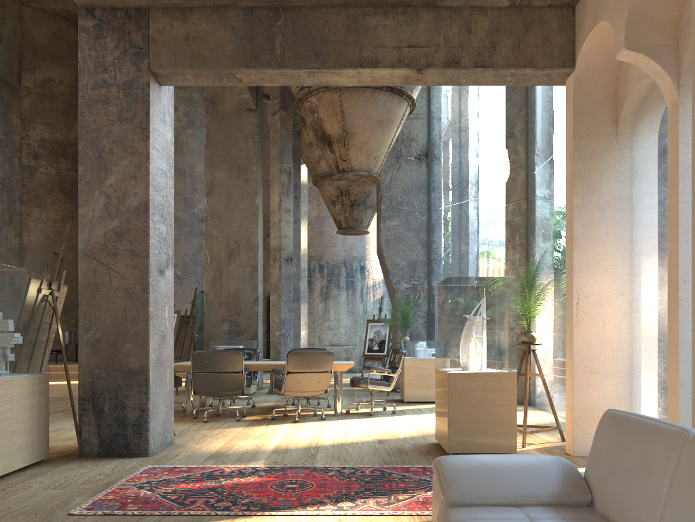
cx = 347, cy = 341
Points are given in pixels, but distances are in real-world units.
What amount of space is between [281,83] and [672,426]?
4.64 meters

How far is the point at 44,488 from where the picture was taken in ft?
13.2

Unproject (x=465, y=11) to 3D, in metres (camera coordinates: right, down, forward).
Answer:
(1.01, -2.83, 5.11)

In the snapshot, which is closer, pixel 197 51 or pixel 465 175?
pixel 197 51

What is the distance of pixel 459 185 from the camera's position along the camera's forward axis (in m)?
46.3

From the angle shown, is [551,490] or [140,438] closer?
[551,490]

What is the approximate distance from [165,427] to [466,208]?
76.2 ft

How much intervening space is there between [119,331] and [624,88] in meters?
4.75

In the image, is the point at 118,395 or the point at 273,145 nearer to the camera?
the point at 118,395

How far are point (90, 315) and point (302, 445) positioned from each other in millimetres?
2221

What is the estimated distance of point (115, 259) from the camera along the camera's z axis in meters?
5.12

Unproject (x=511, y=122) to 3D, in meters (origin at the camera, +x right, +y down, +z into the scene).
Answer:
(2.61, -3.49, 9.51)

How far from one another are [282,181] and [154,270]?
21.0 ft

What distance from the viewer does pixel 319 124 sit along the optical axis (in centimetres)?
949

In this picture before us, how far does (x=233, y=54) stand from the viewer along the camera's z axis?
5.11 metres

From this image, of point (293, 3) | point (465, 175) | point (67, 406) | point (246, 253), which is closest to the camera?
point (293, 3)

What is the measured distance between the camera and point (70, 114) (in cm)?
1973

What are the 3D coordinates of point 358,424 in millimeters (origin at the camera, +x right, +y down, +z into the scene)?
(134, 987, 7130)

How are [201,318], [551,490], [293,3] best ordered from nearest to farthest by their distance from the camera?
1. [551,490]
2. [293,3]
3. [201,318]

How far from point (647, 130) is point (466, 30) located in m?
27.4

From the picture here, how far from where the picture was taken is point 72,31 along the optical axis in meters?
19.8

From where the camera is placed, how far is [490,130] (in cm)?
1543

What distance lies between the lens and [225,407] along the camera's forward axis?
7538 mm
